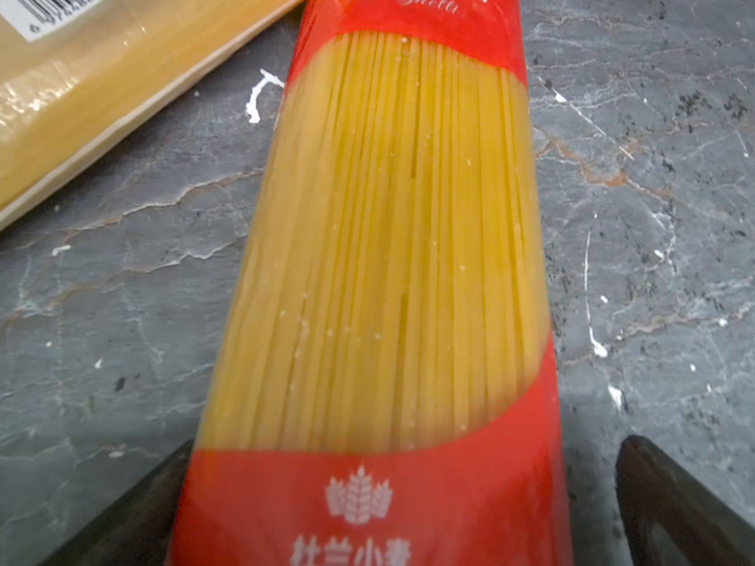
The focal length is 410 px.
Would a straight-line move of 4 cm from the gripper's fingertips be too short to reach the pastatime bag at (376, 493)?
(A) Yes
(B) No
B
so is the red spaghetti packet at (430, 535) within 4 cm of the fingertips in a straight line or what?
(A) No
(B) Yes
B
